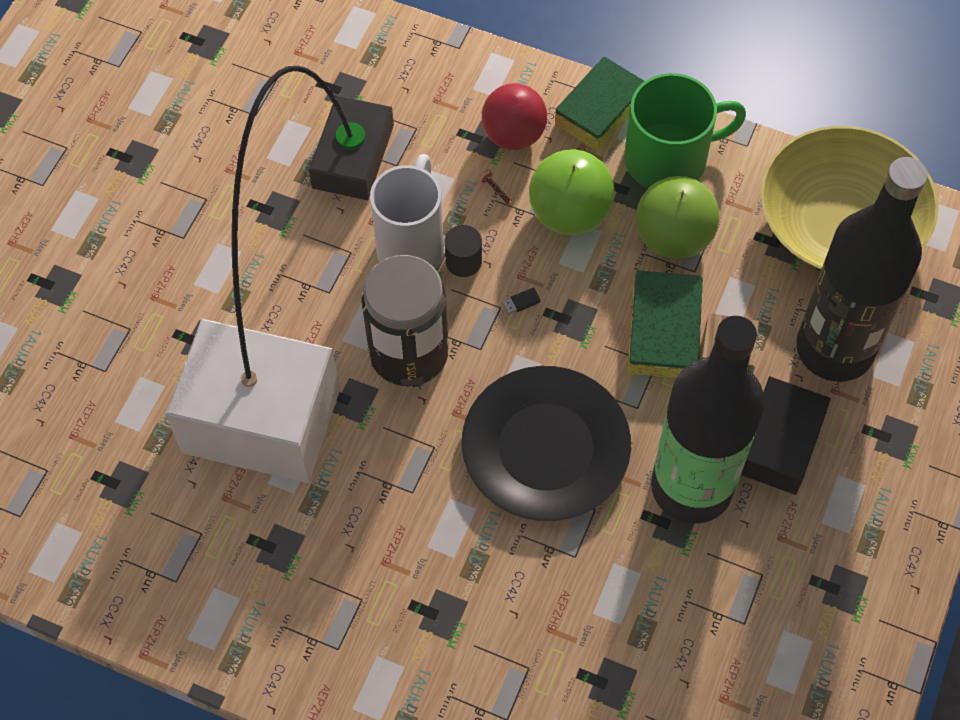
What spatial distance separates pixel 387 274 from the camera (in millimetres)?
1450

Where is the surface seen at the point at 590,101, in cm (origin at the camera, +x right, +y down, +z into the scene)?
(11.2, -26.3, 165.5)

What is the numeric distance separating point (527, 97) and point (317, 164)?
21.9 cm

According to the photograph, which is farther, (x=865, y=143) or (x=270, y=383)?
(x=865, y=143)

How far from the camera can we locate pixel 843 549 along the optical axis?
146.6 centimetres

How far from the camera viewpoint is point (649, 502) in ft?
4.88

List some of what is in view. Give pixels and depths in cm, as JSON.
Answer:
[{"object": "ball", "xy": [514, 116], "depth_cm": 160.7}, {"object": "mug", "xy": [674, 120], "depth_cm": 166.4}]

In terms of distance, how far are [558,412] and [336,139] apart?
359mm

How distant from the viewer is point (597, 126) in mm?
1641

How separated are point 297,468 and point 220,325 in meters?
0.15

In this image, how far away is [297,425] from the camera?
1.43m

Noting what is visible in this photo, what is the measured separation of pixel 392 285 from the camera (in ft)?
4.74

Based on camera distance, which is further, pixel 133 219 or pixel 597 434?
pixel 133 219

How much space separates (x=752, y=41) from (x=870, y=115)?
22.5 cm

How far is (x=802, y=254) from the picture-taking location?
1.58 metres

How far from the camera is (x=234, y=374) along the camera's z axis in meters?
1.45

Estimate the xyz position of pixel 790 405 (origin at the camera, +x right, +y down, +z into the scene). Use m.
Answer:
(0.285, 0.042, 1.491)

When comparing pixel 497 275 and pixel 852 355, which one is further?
pixel 497 275
